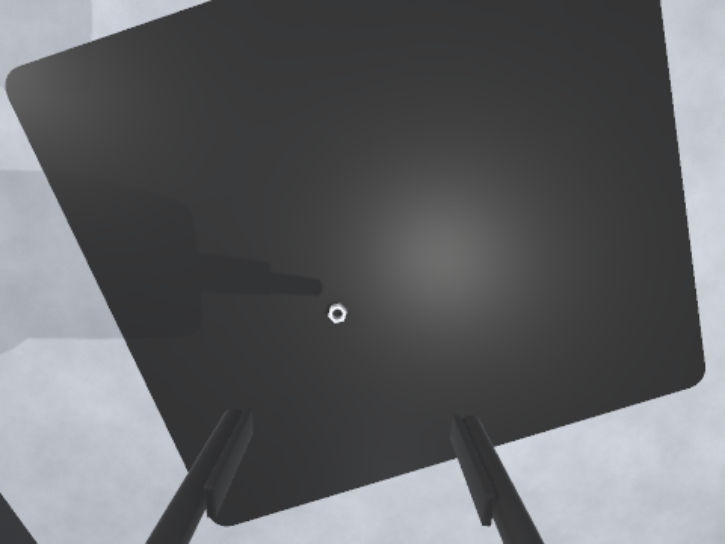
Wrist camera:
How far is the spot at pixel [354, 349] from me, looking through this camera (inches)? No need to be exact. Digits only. 11
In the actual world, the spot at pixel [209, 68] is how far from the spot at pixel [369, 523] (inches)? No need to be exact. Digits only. 15
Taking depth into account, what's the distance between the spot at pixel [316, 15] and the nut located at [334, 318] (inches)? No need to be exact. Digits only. 8
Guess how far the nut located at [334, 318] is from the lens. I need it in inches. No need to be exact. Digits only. 10
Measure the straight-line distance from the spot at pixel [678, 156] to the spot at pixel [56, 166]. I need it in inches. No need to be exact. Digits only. 18
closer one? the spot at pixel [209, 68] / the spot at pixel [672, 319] spot at pixel [209, 68]
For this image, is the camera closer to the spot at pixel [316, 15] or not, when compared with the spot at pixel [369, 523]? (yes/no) Yes.
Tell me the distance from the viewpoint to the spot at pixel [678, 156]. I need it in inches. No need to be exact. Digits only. 10
